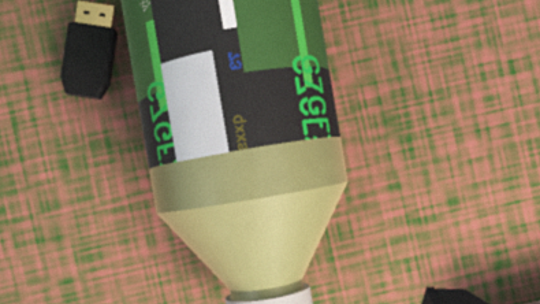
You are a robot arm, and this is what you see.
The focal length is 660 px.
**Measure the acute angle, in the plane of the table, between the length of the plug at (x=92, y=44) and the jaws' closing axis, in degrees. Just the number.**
84

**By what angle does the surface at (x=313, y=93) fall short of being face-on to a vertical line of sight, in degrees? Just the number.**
44

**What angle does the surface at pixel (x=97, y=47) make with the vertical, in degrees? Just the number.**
90

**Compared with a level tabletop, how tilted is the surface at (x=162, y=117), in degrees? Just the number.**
50

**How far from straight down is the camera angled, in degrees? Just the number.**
7

